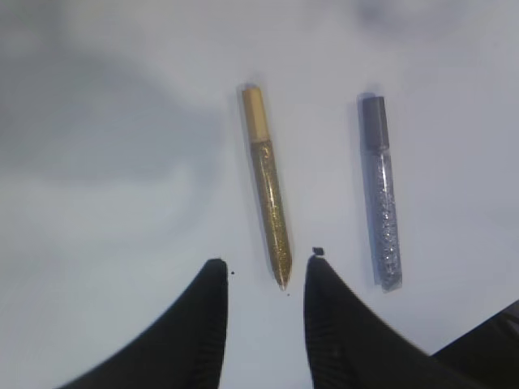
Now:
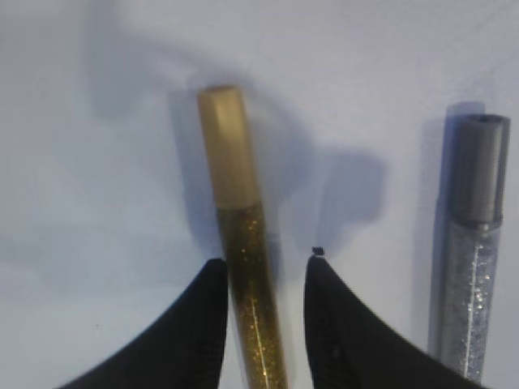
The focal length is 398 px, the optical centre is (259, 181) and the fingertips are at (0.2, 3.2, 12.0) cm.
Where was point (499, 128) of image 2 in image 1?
[378, 99]
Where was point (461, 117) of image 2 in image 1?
[364, 99]
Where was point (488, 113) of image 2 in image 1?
[376, 96]
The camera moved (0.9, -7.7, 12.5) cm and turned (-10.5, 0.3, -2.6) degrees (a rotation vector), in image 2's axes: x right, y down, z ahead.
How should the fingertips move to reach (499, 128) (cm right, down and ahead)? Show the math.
Match in image 1: (378, 99)
Lens distortion: small
Corrected for the turn = (378, 99) rotated by (10.5, -0.3, 2.6) degrees = (388, 25)
Shift in x = 388 - 499 = -111 px
Pixels from centre = 388 - 259 = 129 px
Depth = (focal length * move right - pixels from centre * move ahead) / shift = (398 * 0.9 - 129 * 12.5) / (-111) = (358.2 - 1612.5) / (-111) = -1254.3 / (-111) = 11.3 cm
Right of the camera = (x - centre x) * depth / focal length = (499 - 259) * 11.3 / 398 = 6.8 cm
Down from the camera = (y - centre y) * depth / focal length = (128 - 181) * 11.3 / 398 = -1.5 cm
Offset = (right, down, depth) - fingertips = (6.8, -1.5, 11.3) - (0.2, 3.2, 12.0) = (6.6, -4.7, -0.7) cm
Is that point where the fingertips would close? no
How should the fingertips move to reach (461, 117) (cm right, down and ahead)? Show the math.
Match in image 1: (364, 99)
Lens distortion: small
Corrected for the turn = (364, 99) rotated by (10.5, -0.3, 2.6) degrees = (373, 24)
Shift in y = 24 - 117 = -93 px
Pixels from centre = 24 - 181 = -157 px
Depth = (focal length * move down - pixels from centre * move ahead) / shift = (398 * (-7.7) - (-157) * 12.5) / (-93) = (-3064.6 - (-1962.5)) / (-93) = -1102.1 / (-93) = 11.9 cm
Right of the camera = (x - centre x) * depth / focal length = (461 - 259) * 11.9 / 398 = 6.0 cm
Down from the camera = (y - centre y) * depth / focal length = (117 - 181) * 11.9 / 398 = -1.9 cm
Offset = (right, down, depth) - fingertips = (6.0, -1.9, 11.9) - (0.2, 3.2, 12.0) = (5.8, -5.1, -0.1) cm
Is that point where the fingertips would close? no
